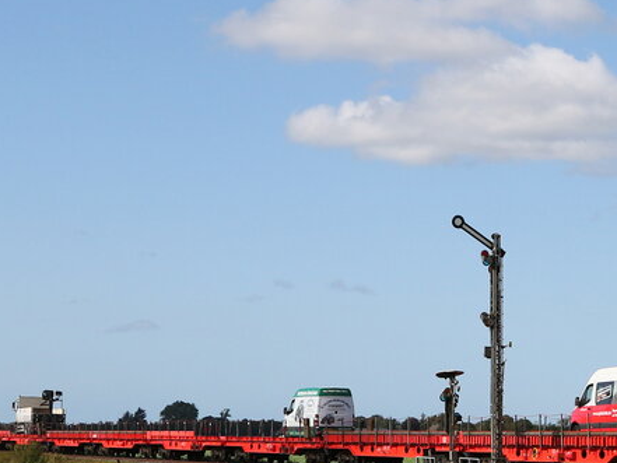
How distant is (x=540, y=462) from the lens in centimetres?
5945

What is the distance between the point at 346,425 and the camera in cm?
7796

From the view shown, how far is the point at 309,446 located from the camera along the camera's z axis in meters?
78.0

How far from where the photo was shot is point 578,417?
58.7 meters

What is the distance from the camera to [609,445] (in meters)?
55.0

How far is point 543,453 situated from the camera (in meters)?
59.4
